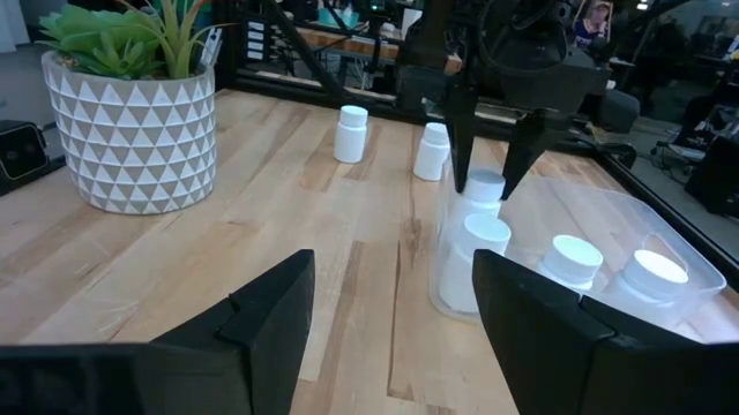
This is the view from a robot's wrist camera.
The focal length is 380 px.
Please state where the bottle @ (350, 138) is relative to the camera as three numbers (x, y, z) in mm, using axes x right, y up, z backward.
-24, 89, -506

